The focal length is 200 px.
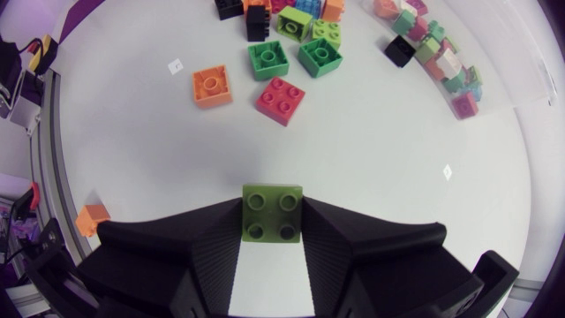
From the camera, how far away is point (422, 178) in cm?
17.7

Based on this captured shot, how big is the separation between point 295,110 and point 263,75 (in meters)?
0.05

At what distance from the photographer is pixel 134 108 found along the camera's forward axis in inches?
7.10

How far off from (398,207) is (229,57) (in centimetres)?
23.5

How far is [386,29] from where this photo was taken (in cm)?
21.8

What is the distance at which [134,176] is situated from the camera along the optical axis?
0.17 metres

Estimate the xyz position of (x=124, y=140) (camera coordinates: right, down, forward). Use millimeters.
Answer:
(-163, -10, 173)

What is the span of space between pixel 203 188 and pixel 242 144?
53mm

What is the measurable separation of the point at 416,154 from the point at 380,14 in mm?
195

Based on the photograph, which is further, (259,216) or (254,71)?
(254,71)

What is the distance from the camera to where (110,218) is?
0.15 meters

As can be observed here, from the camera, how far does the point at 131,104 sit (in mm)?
181

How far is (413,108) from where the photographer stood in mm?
194

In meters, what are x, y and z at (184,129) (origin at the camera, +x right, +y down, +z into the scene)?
(-0.085, -0.018, 0.178)

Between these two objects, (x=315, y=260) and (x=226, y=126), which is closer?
(x=315, y=260)

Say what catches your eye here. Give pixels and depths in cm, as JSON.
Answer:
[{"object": "red brick", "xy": [282, 97], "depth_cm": 16.7}, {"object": "lime-green four-stud brick", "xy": [271, 210], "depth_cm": 9.7}]

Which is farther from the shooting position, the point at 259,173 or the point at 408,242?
the point at 259,173

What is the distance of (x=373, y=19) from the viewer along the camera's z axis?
0.726 ft
